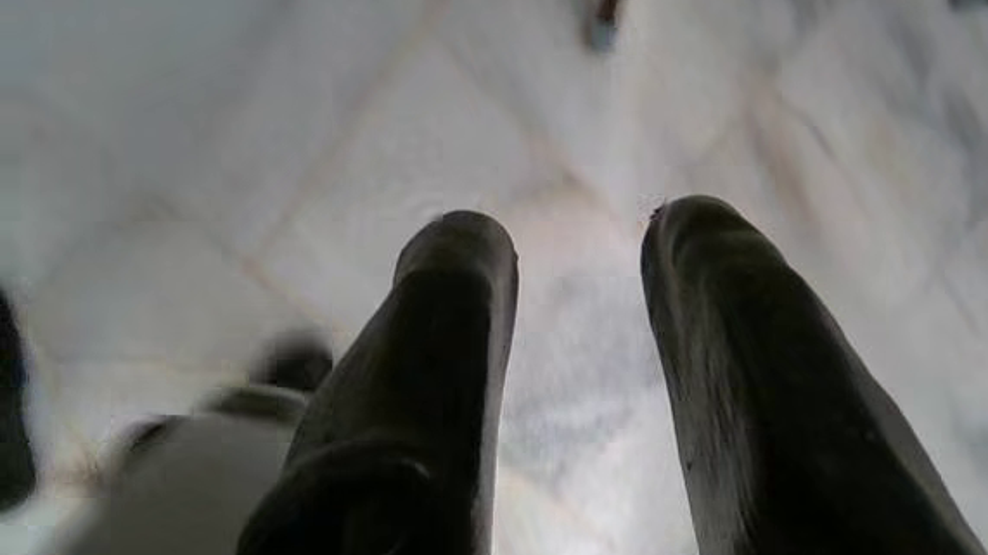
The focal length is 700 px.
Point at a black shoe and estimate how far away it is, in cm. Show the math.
Pixel: (18, 460)
Edge pixels: (18, 331), (18, 503)
Size in pixels = 503 - 331 = 172 px
Real size ≈ 14.1 cm
Distance from the camera = focal length · real size / size in pixels = 700 · 14.1 / 172 = 57.4 cm
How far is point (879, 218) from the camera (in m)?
0.73
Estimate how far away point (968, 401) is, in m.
0.79
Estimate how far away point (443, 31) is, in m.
0.63
